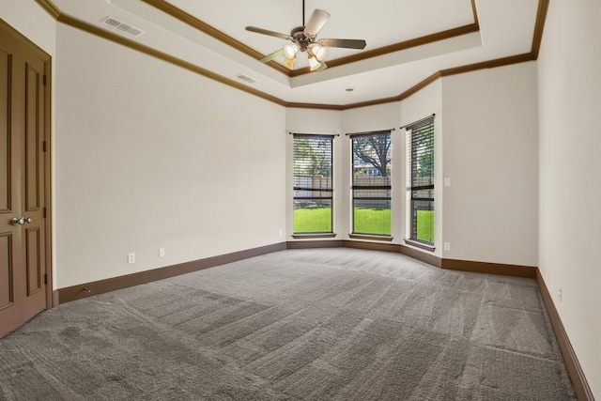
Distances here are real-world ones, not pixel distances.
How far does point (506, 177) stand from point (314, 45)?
3255mm

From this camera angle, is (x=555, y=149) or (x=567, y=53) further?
(x=555, y=149)

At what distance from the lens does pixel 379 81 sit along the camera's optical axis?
5562 mm

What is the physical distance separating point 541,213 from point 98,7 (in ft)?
17.9

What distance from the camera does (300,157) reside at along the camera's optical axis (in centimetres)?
709

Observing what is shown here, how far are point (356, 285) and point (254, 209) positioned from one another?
8.45 feet

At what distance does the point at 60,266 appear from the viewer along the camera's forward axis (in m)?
3.49

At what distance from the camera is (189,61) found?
476 cm

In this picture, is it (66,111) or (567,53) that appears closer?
(567,53)

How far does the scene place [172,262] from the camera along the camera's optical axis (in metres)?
4.66

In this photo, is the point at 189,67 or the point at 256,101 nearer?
the point at 189,67

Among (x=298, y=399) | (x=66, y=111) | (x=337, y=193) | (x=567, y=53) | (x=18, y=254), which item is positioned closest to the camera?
(x=298, y=399)

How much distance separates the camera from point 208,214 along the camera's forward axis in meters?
5.20

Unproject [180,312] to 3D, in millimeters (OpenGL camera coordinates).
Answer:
(-1183, -1104, -3291)

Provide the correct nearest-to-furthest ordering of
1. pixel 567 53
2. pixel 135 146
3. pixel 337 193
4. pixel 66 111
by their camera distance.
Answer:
1. pixel 567 53
2. pixel 66 111
3. pixel 135 146
4. pixel 337 193

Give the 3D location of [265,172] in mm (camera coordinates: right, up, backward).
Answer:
(-676, 540, -6391)

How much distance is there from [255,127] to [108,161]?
2.82m

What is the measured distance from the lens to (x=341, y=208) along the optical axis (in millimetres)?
7215

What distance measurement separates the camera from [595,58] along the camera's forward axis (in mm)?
1668

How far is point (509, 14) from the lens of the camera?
3.51 meters

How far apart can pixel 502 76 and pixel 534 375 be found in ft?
13.4

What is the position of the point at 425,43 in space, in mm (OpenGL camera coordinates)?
(1740, 2177, -4625)

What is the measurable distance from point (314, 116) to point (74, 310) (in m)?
5.38
